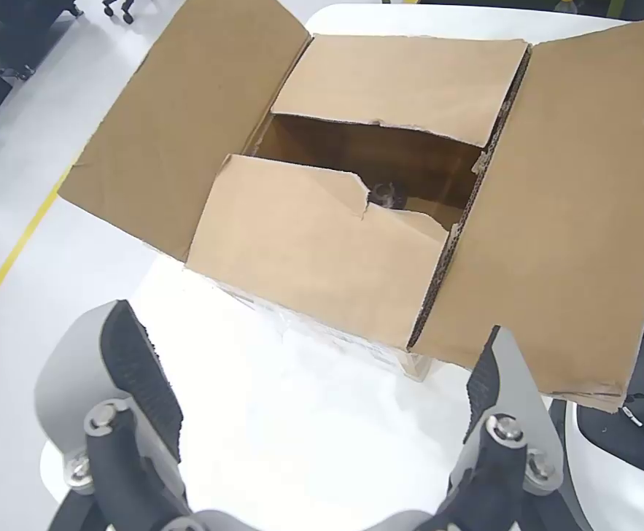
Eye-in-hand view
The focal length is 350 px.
**Question:** Tell me the distance between the camera and the box at (370, 142).
**Answer:** 53.5 cm

**Question:** Camera-to-pixel (67, 431) range?
**Answer:** 7.2 cm

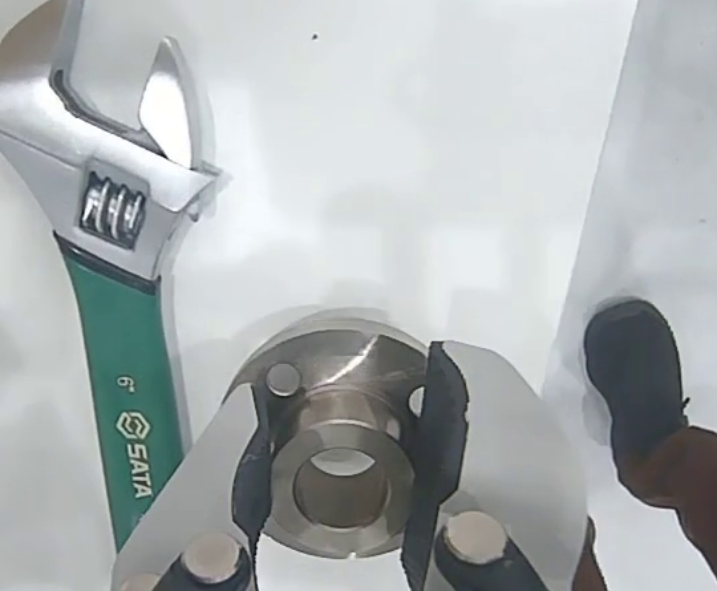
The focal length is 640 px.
**Question:** Tell me the distance between the camera and the flanged steel fitting at (335, 492).
**Answer:** 11.8 cm

**Question:** Camera-to-pixel (109, 295) range?
**Answer:** 13.6 cm

